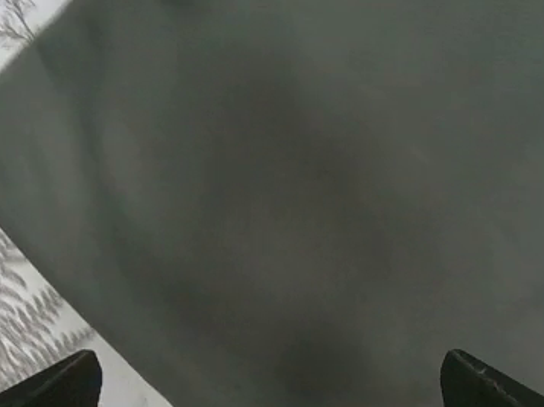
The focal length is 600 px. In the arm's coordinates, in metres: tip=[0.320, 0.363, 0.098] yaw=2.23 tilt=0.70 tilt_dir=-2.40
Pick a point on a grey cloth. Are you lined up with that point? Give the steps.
Grey cloth: pixel (313, 154)
Going straight down, the gripper lands at: (285, 301)
Offset right in the picture ≈ 0.010 m
Offset up in the picture ≈ 0.054 m
Picture right, in the arm's axes = (cos(yaw), sin(yaw)) = (cos(2.23), sin(2.23)) = (-0.612, 0.790)
Picture up, in the arm's axes = (-sin(yaw), cos(yaw)) = (-0.790, -0.612)
Move = offset right · picture right + offset up · picture up = 0.010 · (-0.612, 0.790) + 0.054 · (-0.790, -0.612) = (-0.049, -0.025) m
Goal = tip + move = (0.320, 0.363) + (-0.049, -0.025) = (0.271, 0.338) m
Length of the move = √((-0.049)² + (-0.025)²) = 0.055 m
Lined up (within 0.02 m)? 0.055 ≥ 0.02, so no
